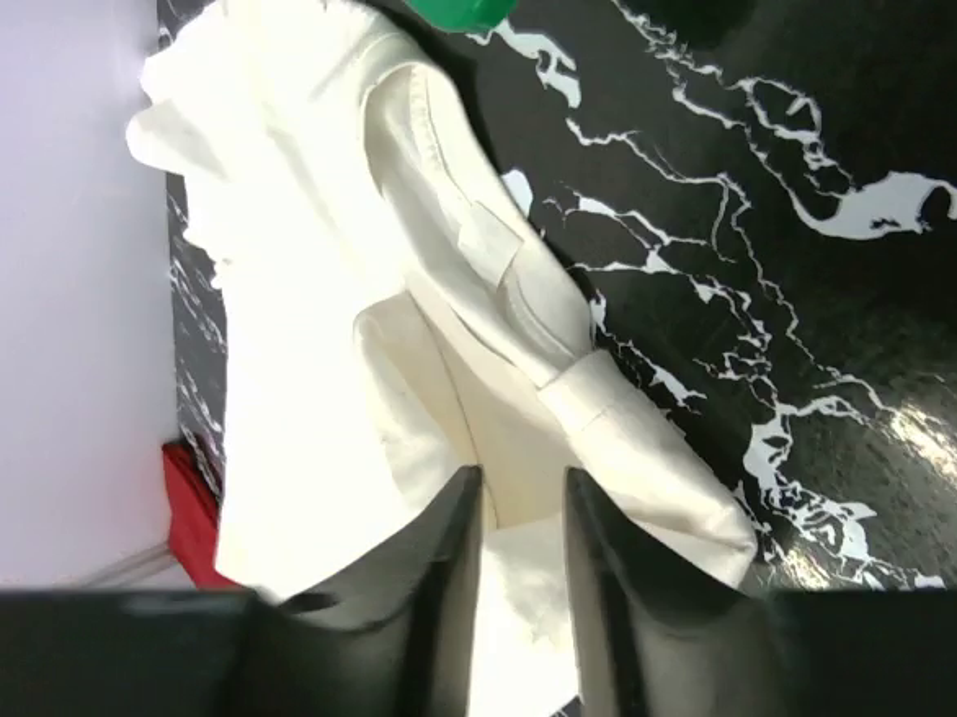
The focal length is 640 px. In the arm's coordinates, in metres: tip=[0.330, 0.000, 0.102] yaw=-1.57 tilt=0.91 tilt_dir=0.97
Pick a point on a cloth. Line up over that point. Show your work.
Cloth: pixel (412, 334)
Spot straight below the gripper: (731, 380)
Gap right in the picture: about -0.160 m
Gap up in the picture: about -0.017 m (measured parallel to the ground, though from here the point appears above the landing spot)
Picture right, in the arm's axes = (cos(yaw), sin(yaw)) = (cos(-1.57), sin(-1.57)) = (0.001, -1.000)
Picture up, in the arm's axes = (-sin(yaw), cos(yaw)) = (1.000, 0.001)
Move = gap right * picture right + gap up * picture up = -0.160 * (0.001, -1.000) + (-0.017) * (1.000, 0.001) = (-0.017, 0.160) m
Goal = tip + move = (0.330, 0.000) + (-0.017, 0.160) = (0.313, 0.160) m
Distance to move = sqrt((-0.017)^2 + 0.160^2) = 0.161 m
Lined up before the move (within 0.02 m)? 0.161 >= 0.02, so no
